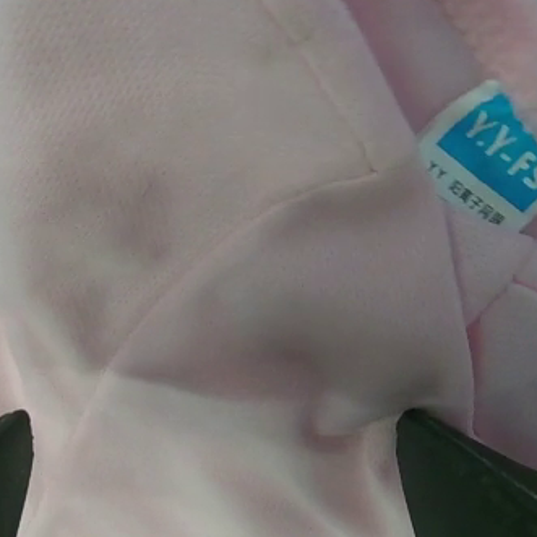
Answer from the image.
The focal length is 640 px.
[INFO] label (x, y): x=487, y=158
